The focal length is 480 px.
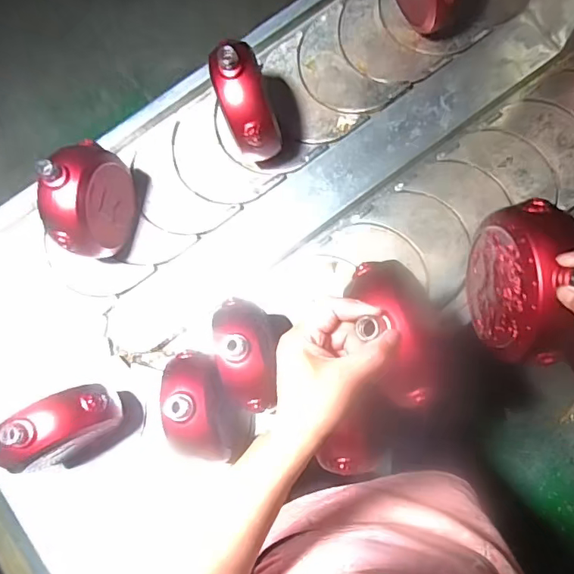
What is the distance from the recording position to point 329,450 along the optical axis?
1.466ft

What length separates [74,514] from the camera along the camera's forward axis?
660 millimetres

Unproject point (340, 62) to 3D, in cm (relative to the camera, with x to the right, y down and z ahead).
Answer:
(8.4, -33.1, 75.5)

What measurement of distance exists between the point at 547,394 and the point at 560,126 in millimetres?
777

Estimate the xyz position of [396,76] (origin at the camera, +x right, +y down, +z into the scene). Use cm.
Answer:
(16.5, -30.6, 73.3)

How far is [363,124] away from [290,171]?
0.126 m

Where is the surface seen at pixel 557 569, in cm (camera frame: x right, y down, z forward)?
(69.3, 72.4, 106.7)

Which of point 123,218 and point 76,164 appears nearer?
point 76,164

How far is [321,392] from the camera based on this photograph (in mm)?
352

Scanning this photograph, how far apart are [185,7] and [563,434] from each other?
1.725m

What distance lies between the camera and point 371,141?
0.699 m

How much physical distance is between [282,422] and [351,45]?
2.020 ft

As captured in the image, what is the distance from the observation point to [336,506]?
1.850 feet

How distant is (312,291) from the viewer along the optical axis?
660 millimetres

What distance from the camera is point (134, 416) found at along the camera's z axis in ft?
2.167

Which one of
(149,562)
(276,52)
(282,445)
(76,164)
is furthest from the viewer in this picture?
(276,52)

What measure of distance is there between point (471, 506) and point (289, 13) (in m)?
0.761

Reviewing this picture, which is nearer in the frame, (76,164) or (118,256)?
(76,164)

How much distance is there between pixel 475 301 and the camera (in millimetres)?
448

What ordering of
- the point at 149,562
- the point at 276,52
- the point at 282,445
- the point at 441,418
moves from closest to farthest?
the point at 282,445
the point at 149,562
the point at 276,52
the point at 441,418

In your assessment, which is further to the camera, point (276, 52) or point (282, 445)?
point (276, 52)

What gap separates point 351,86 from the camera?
74.2cm

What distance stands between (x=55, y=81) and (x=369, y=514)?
1529mm
